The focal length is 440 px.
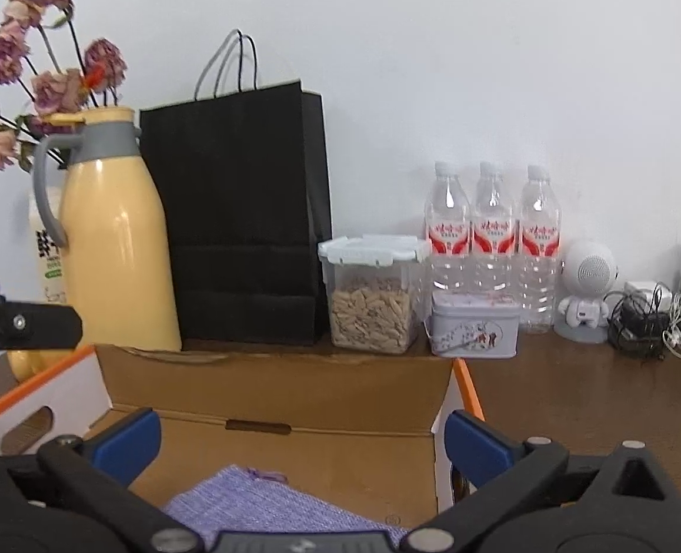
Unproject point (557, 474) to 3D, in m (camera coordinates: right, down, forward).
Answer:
(0.046, 0.040, 0.076)

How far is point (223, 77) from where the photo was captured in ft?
1.988

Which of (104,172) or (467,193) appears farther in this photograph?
(467,193)

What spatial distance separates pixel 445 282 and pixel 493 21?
0.386 metres

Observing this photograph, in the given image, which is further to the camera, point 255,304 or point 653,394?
point 255,304

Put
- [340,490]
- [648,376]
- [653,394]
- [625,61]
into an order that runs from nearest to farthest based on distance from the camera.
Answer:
[340,490] < [653,394] < [648,376] < [625,61]

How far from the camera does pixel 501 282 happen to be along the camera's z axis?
1.799ft

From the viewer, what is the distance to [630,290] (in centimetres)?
52.4

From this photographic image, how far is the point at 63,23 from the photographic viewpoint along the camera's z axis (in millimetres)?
381

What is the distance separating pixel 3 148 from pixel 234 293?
411 millimetres

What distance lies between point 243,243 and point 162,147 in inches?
7.25

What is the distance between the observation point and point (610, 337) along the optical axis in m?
0.523

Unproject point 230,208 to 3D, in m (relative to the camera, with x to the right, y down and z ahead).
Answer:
(-0.140, -0.088, 0.543)

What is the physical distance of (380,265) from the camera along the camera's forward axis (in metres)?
0.483

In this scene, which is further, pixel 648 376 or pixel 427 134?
pixel 427 134

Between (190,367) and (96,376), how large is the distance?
103mm

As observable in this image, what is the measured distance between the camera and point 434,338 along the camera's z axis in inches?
19.78

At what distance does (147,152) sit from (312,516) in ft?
1.707

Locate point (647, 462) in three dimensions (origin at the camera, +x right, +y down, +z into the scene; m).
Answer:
(0.066, 0.037, 0.070)

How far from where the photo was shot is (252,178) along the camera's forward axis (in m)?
0.526

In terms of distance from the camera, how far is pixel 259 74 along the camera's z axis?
601 mm

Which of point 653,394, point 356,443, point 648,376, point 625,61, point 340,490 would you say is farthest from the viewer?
point 625,61

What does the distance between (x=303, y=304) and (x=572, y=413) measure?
337 mm
